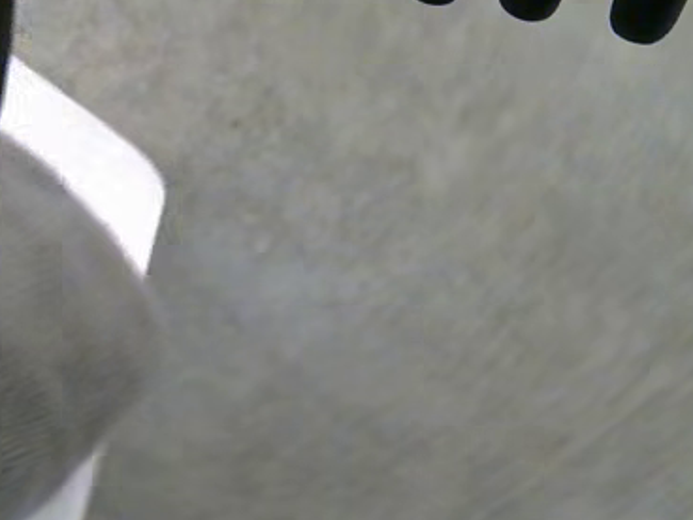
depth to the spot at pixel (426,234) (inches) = 26.5
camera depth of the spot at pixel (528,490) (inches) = 33.5
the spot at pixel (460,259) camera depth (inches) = 27.1
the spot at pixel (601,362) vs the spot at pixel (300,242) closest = spot at pixel (300,242)
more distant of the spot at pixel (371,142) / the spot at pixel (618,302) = spot at pixel (618,302)
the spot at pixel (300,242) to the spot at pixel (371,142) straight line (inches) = 4.4
